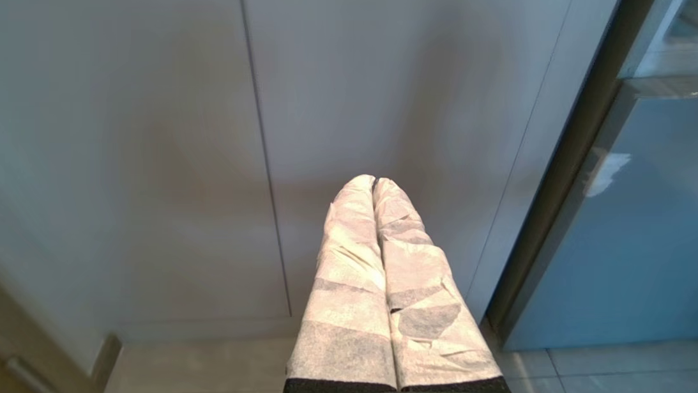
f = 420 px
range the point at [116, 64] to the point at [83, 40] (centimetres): 5
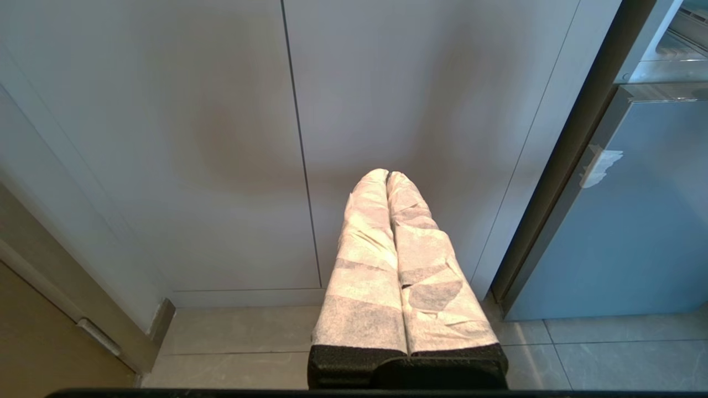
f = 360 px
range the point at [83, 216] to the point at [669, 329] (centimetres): 162
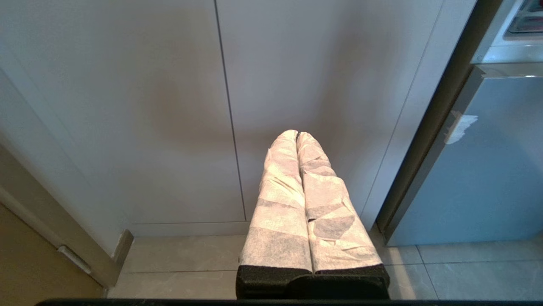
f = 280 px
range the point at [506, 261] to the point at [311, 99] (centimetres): 107
